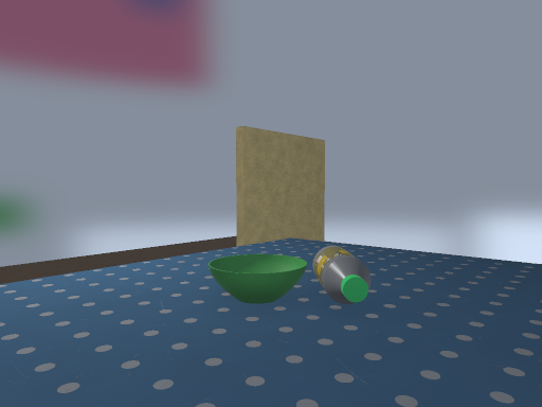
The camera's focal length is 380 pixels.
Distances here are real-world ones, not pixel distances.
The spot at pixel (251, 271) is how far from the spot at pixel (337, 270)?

Approximately 15.1 cm.

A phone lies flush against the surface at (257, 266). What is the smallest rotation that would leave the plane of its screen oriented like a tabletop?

Approximately 56°.

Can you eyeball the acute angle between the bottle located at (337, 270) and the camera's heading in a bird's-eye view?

Approximately 2°.

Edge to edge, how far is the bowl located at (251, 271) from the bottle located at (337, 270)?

Approximately 2.0 cm.

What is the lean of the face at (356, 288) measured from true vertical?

Approximately 0°.

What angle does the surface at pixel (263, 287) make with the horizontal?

Approximately 54°.

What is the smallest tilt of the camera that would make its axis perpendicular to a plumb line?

Approximately 2°.

